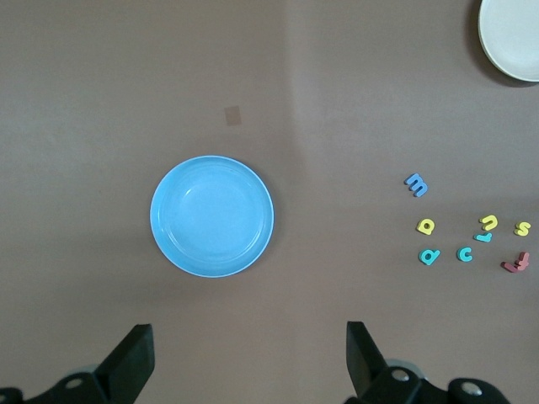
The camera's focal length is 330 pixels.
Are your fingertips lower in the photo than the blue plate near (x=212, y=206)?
yes
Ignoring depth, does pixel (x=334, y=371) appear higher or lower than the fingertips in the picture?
lower
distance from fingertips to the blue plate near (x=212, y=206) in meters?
0.392 meters
